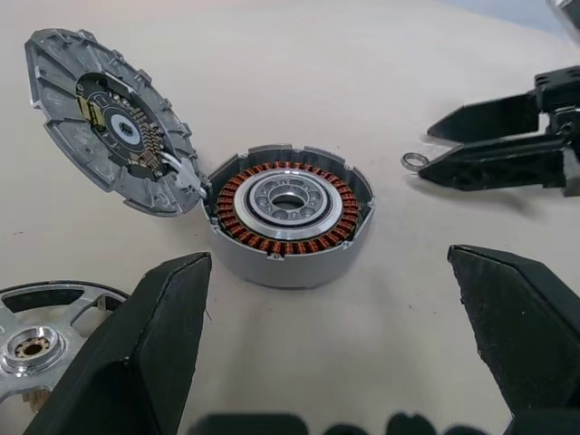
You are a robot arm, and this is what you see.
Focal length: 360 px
Q1. What's the straight distance from the spot at pixel (283,355) over to the spot at pixel (459,256) (centimetres)? Round it. Say it as you would aloud.
A1. eight centimetres

Q2. Find the depth of the spot at pixel (433,367). Answer in centimetres. Round it. Say it as you would aloud.
A2. fifteen centimetres

Q3. Can you tell me whether the spot at pixel (459,256) or the spot at pixel (541,81) is closer to the camera?
A3. the spot at pixel (459,256)

Q4. how far is the spot at pixel (225,391) from the spot at pixel (541,81) in real life
Answer in centimetres. Round it. Say it as you would aloud.
A4. twenty-four centimetres

Q5. How much distance separates the camera from the spot at pixel (483,145) (centimetres)? Round it. Say it as you would aloud.
A5. twenty centimetres

Q6. Along the viewing direction, how far away is the spot at pixel (283,355) (centimetres)? Round it. Say it as you would aloud.
A6. fifteen centimetres

Q7. Tell me how far into the scene the spot at pixel (225,391) sits, measured from the camera. Answer in centimetres. Round it. Say it as you would aloud.
A7. thirteen centimetres

Q8. Camera-to-spot at pixel (304,382) range (centimetres)? Round it. Say it as you would aloud.
A8. fourteen centimetres

